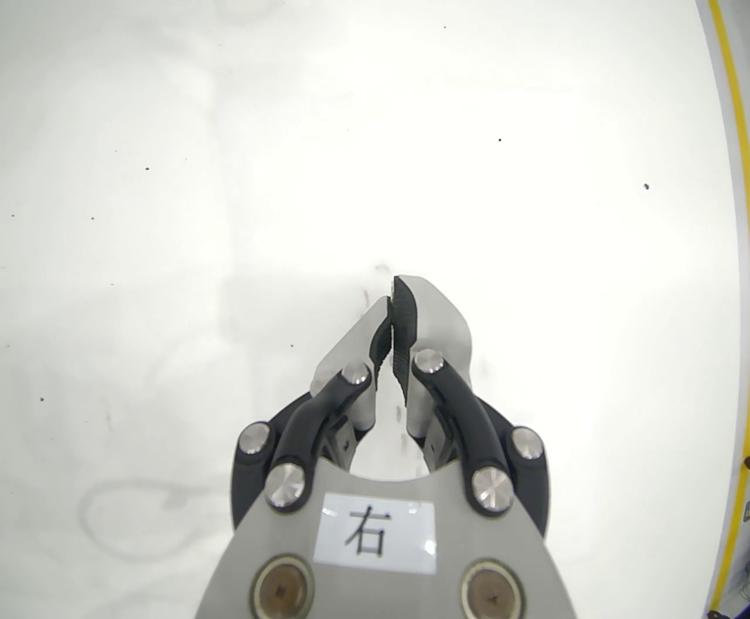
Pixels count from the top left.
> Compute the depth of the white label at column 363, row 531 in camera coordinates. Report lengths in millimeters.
The depth is 52 mm.
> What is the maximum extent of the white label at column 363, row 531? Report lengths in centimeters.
Somewhere around 2.3 cm.
